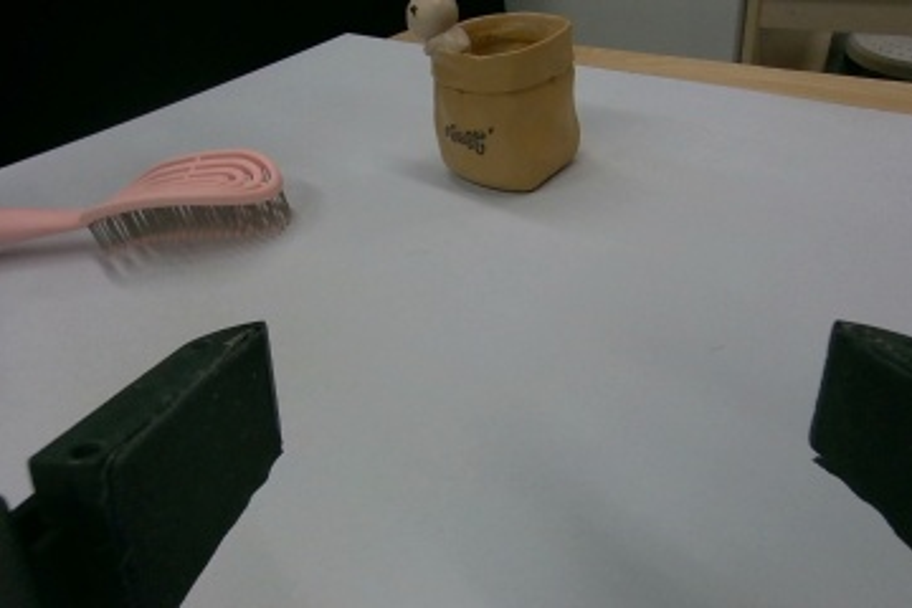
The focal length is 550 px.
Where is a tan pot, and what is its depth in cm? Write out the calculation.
Location: (507, 122)
Opposite edges: (437, 106), (574, 97)
Size in the image = √((574 − 437)² + (106 − 97)²) = 137 px
Actual size ≈ 7.4 cm
Distance = focal length × actual size ÷ size in the image = 550 × 7.4 ÷ 137 = 29.7 cm
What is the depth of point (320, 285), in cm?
27.7
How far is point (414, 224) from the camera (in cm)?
30.6
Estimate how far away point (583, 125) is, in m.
0.367
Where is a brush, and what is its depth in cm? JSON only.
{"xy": [209, 196], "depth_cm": 30.2}
